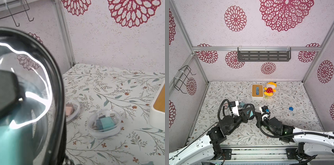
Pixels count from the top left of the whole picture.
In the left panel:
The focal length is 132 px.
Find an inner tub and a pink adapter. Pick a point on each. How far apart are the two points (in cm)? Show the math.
Inner tub: pixel (117, 123), depth ≈ 37.6 cm
Pink adapter: pixel (69, 109), depth ≈ 47.3 cm
Gap across the image ≈ 14.2 cm
Depth gap = 47.3 - 37.6 = 9.7 cm
Distance = √(gap across the image² + depth gap²) = √(14.2² + 9.7²) = 17.2 cm
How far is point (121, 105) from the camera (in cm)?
47.6
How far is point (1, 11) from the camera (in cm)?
51.7
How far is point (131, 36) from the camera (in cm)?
58.6
